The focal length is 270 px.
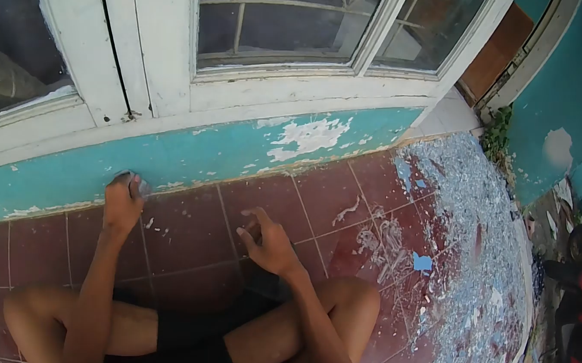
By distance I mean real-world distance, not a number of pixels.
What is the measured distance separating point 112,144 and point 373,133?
62.9 cm

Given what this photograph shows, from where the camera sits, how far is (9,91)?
202mm

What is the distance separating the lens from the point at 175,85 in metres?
0.315

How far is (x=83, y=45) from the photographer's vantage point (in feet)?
0.640

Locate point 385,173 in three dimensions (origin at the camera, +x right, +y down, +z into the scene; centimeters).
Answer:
(31.1, -2.3, 83.0)

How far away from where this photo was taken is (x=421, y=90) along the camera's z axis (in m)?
0.577

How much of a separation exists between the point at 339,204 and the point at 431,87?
1.317 ft

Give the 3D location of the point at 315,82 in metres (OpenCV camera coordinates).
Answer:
(0.046, -0.163, 0.419)

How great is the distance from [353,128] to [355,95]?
0.459 ft

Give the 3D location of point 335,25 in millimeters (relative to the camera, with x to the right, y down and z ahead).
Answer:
(123, -357, 536)

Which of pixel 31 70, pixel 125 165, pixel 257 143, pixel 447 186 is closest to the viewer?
pixel 31 70

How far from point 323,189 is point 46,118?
650 millimetres

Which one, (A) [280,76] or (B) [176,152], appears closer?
(A) [280,76]

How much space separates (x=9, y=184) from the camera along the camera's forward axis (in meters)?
0.296

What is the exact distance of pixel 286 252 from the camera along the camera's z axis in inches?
17.00

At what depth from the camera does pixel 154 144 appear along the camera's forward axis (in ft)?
1.335

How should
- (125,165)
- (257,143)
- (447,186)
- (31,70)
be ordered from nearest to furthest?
1. (31,70)
2. (125,165)
3. (257,143)
4. (447,186)

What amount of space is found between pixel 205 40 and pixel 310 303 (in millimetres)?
510

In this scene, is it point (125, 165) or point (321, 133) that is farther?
point (321, 133)

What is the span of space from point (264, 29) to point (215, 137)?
0.925 feet

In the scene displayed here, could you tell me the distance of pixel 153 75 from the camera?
0.283 meters

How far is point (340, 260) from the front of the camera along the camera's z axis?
2.130 ft

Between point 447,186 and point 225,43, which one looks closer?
point 225,43
